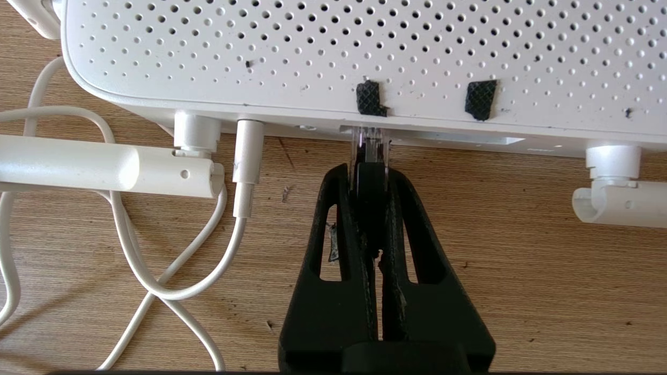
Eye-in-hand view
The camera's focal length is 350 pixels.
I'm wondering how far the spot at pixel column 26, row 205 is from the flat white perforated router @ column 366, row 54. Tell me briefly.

Around 0.154 m, point to point.

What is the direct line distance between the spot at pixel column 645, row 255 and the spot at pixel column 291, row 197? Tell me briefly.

I get 0.159 m.

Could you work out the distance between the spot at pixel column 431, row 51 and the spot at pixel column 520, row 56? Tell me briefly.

Roughly 0.029 m in a straight line.

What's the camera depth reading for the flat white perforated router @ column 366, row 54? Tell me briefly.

That's 0.110 m.

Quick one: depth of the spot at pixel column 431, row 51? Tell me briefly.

0.110 m from the camera.

